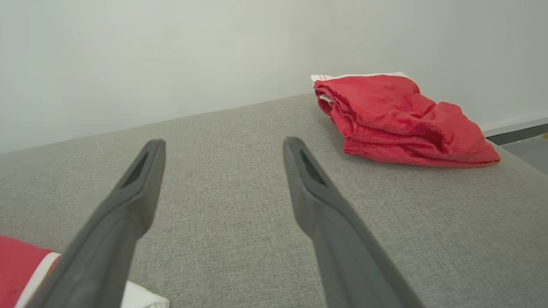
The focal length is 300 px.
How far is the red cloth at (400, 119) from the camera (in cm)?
29.0
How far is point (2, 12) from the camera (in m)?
0.534
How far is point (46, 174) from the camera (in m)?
0.369
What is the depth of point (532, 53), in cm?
68.7
